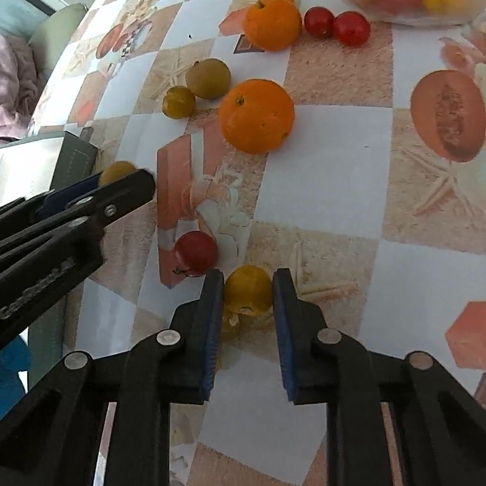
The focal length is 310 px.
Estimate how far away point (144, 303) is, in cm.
17.4
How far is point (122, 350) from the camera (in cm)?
17.3
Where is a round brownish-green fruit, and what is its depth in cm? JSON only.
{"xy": [208, 77], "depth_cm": 17.2}
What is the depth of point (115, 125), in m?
0.236
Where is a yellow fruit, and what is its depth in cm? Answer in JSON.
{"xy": [246, 290], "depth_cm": 11.5}
